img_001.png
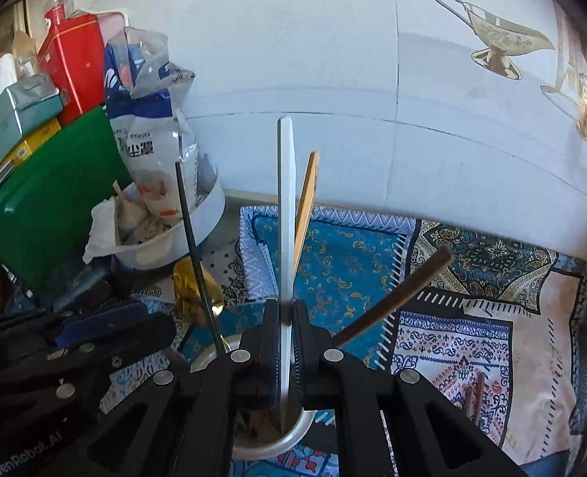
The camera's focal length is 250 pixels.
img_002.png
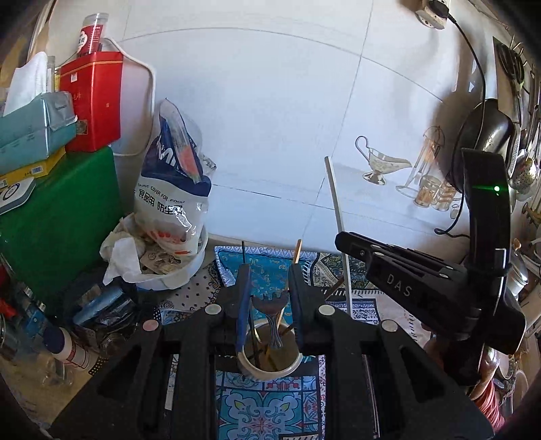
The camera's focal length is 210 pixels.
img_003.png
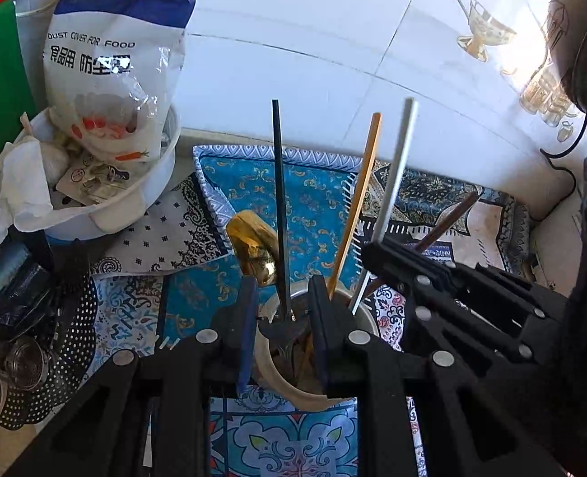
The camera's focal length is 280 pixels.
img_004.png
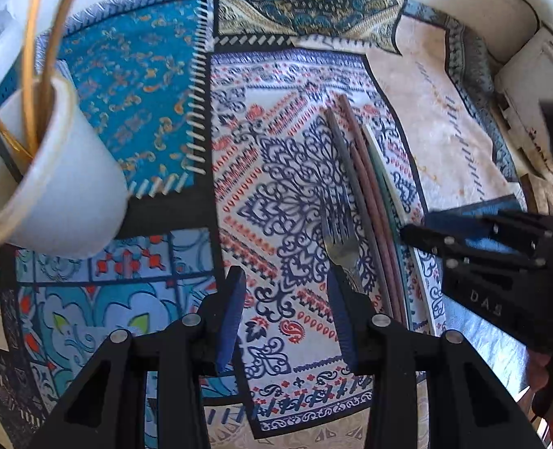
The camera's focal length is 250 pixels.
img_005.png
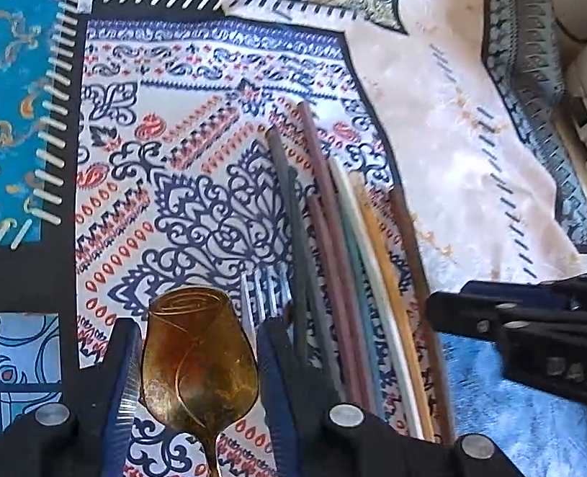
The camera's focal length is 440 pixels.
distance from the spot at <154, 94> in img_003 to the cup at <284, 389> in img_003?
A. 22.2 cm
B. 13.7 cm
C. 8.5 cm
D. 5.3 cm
A

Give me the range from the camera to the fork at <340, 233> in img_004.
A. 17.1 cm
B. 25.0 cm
A

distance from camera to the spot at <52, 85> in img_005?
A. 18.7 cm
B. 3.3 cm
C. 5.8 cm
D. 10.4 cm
A

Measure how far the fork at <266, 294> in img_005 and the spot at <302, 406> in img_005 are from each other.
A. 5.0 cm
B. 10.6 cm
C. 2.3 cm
B

